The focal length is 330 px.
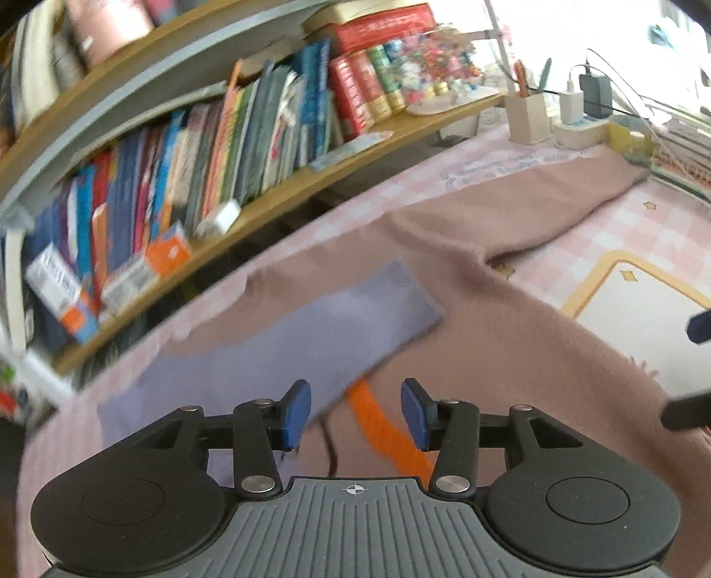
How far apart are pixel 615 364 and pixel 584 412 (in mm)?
36

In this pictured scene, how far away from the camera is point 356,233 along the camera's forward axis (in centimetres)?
34.0

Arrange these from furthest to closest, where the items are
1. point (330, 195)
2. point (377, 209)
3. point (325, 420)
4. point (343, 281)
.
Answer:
point (330, 195) > point (377, 209) > point (343, 281) > point (325, 420)

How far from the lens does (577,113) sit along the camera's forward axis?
0.32 metres

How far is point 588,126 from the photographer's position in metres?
0.32

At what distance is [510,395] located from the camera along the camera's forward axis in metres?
0.17

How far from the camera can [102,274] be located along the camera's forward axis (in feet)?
1.25

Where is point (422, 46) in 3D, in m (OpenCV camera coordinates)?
(0.102, -0.408, 0.397)

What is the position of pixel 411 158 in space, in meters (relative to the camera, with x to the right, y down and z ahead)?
(0.110, -0.303, 0.626)

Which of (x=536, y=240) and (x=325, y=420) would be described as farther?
(x=536, y=240)

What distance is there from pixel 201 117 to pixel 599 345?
1.662 ft

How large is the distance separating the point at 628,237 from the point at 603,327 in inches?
4.39

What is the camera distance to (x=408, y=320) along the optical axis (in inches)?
9.02

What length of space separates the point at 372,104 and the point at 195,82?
0.33 metres

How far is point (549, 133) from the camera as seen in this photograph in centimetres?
37.4

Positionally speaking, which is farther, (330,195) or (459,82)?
(330,195)

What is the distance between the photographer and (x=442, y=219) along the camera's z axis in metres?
0.30

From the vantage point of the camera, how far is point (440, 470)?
0.212 feet

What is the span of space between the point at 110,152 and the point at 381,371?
43.9cm

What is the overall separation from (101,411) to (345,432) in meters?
0.25

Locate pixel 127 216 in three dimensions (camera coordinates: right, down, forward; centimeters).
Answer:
(-31.8, -12.6, 36.9)

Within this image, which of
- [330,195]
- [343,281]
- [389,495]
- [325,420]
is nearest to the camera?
[389,495]

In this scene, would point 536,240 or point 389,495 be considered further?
point 536,240
